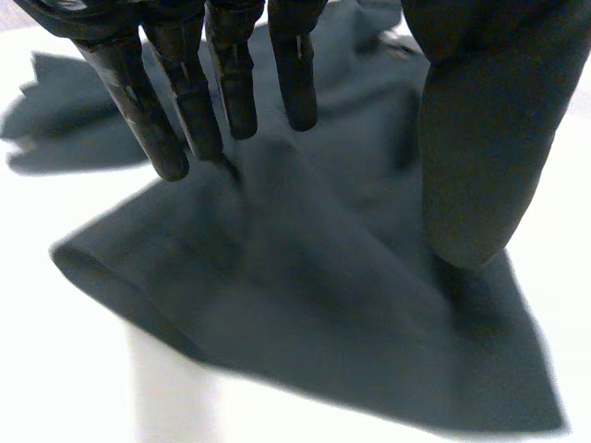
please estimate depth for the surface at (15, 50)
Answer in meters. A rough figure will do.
0.50 meters
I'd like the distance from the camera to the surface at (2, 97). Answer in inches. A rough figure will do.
16 inches
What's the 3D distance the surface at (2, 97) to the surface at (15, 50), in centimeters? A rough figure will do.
14 centimeters
